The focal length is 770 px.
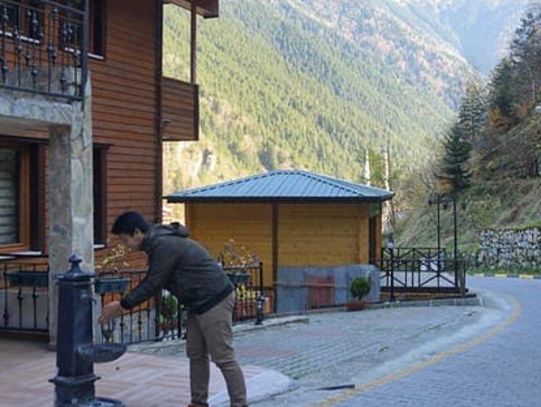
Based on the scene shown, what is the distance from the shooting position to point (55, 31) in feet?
36.4

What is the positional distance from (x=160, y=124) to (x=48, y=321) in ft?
24.3

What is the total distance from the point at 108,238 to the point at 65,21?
19.5 feet

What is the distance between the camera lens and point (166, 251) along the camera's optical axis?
5812 millimetres

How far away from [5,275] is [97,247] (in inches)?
188

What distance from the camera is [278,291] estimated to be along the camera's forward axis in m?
22.6

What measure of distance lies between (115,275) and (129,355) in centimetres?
208

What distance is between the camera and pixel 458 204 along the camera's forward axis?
48065 millimetres

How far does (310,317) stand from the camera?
1730 cm

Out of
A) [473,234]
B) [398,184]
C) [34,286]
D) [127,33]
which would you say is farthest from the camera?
[398,184]

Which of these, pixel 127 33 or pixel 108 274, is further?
pixel 127 33

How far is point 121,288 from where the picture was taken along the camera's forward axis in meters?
9.10

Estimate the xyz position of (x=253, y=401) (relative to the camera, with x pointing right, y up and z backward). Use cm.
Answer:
(-15, -176, -689)

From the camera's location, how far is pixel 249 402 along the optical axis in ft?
22.4

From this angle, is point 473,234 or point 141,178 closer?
point 141,178

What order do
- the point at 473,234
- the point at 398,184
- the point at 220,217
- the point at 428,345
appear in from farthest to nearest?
the point at 398,184, the point at 473,234, the point at 220,217, the point at 428,345

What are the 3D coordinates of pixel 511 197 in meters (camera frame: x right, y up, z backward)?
(14.01, 0.34, -44.72)

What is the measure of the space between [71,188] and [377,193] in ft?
47.1

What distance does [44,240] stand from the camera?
12.6m

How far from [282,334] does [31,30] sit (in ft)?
19.8

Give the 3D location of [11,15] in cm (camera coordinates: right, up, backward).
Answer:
(-413, 300, -1214)

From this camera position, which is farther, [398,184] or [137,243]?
[398,184]

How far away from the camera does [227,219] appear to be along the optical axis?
77.6 ft
